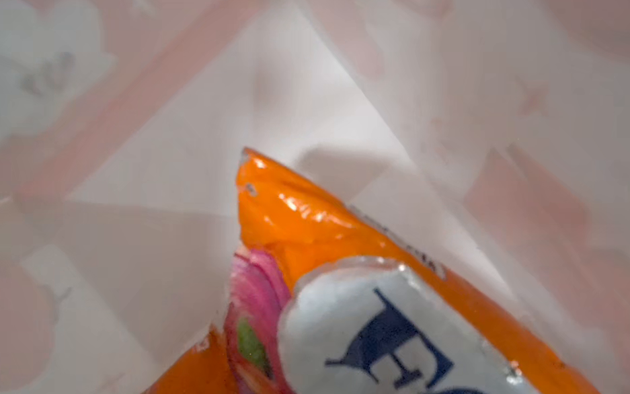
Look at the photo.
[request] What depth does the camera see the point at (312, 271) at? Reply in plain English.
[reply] The distance from the camera to the point at (312, 271) is 0.11 m.
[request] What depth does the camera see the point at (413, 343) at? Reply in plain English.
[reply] The distance from the camera to the point at (413, 343) is 0.10 m.
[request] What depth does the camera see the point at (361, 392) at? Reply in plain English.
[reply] The distance from the camera to the point at (361, 392) is 0.10 m.
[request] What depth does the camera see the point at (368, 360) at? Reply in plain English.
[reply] The distance from the camera to the point at (368, 360) is 0.10 m.
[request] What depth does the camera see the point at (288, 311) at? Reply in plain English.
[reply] The distance from the camera to the point at (288, 311) is 0.11 m.
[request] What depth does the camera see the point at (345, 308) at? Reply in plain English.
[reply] The distance from the camera to the point at (345, 308) is 0.10 m.
